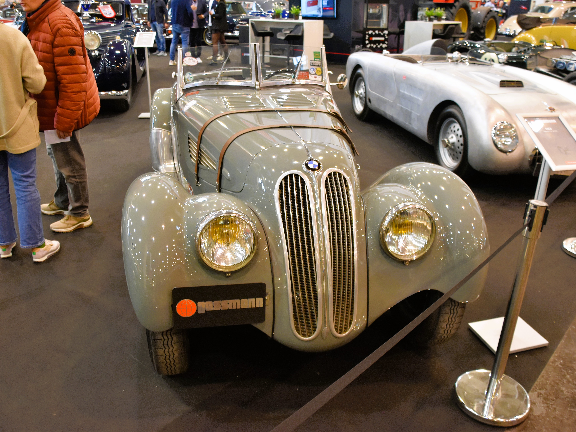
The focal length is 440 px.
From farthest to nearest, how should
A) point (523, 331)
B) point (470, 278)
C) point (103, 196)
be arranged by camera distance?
point (103, 196) → point (523, 331) → point (470, 278)

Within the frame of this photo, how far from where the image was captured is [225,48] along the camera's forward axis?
3693 millimetres

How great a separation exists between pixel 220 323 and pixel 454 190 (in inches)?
51.6

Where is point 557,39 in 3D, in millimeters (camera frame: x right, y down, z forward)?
(6268, -4110, 10182)

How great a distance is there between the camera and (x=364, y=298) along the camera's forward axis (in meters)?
2.04

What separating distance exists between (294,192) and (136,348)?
1217 millimetres

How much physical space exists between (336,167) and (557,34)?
35.5ft

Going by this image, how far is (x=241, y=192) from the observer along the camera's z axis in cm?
234

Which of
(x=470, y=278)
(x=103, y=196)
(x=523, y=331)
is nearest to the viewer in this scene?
(x=470, y=278)

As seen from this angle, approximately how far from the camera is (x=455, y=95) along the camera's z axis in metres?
4.46

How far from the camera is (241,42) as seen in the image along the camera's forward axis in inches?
497

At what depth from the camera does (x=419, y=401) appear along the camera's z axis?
206 centimetres

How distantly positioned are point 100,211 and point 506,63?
6163mm

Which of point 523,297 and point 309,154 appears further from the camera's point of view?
point 523,297

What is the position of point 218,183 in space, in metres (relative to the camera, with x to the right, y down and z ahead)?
(-0.40, -0.19, 2.61)

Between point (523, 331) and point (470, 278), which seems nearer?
point (470, 278)

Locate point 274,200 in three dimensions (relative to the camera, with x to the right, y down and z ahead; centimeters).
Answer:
(-6, -7, 208)

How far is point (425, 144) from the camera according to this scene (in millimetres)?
5846

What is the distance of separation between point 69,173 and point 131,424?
2.13 metres

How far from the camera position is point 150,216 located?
6.40ft

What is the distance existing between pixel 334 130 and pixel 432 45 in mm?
5004

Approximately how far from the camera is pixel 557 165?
2.34 metres

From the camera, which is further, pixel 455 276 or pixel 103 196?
pixel 103 196
